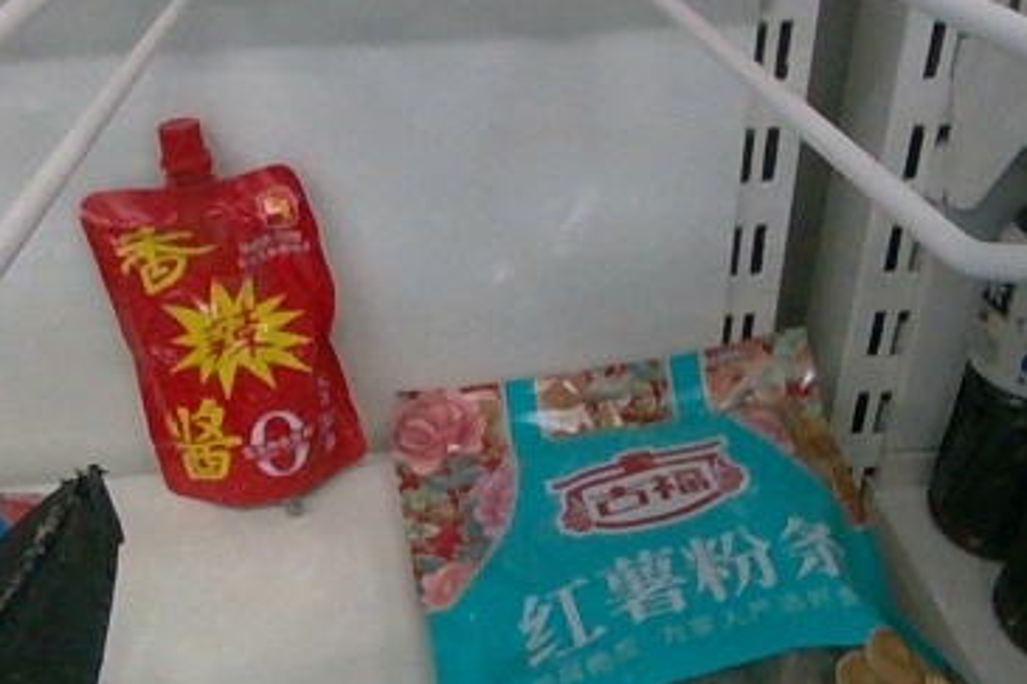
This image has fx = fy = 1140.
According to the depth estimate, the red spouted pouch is 18.9 inches from the camera.
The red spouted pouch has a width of 3.6 inches.
